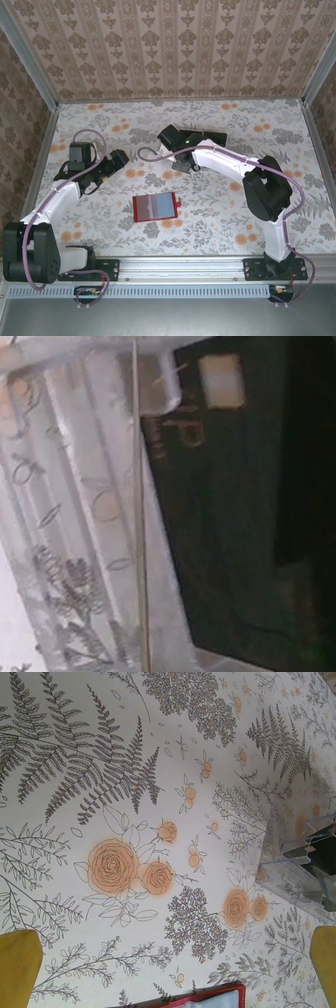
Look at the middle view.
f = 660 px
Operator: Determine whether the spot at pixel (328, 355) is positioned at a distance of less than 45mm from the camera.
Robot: no
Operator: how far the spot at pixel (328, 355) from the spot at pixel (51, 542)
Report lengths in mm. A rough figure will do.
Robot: ~97mm
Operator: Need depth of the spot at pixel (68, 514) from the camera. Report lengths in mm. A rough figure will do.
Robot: ~181mm
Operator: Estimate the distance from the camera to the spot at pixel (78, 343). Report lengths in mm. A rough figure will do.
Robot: ~168mm
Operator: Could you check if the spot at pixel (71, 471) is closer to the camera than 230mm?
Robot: yes
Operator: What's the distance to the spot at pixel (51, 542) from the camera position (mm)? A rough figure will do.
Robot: ~180mm
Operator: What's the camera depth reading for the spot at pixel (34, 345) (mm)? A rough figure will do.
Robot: ~163mm
